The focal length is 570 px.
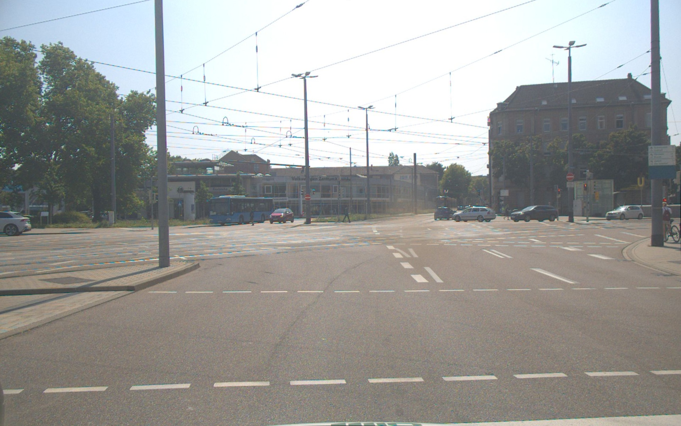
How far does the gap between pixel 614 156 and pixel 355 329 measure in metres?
78.0

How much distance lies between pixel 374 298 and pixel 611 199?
67.2 meters

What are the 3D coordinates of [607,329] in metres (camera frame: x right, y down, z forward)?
(3.43, 1.50, 7.51)

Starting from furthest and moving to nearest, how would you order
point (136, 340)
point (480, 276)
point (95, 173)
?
1. point (95, 173)
2. point (480, 276)
3. point (136, 340)

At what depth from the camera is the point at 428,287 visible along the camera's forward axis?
11436 millimetres

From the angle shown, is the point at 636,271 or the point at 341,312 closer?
the point at 341,312

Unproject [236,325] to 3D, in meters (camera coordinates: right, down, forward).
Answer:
(-1.47, 1.48, 7.68)

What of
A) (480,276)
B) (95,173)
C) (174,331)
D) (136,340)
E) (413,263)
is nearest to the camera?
(136,340)

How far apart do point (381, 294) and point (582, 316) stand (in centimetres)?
360

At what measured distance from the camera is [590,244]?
2326cm

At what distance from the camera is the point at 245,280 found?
12500mm

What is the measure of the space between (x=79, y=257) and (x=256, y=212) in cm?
4747

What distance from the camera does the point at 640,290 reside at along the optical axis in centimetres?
1122

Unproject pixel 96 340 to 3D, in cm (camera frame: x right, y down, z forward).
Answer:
(-300, 151, 689)

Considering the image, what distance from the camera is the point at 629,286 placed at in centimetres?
1178

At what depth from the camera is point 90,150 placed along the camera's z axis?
61.7m

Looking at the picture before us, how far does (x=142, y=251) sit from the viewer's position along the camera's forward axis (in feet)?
70.9

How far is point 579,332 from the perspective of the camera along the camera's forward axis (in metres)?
7.38

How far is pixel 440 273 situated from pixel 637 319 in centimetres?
618

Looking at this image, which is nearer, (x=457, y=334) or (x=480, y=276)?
(x=457, y=334)

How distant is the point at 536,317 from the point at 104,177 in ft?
224

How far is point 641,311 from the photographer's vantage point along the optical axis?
889 centimetres

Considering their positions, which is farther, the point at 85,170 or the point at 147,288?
the point at 85,170
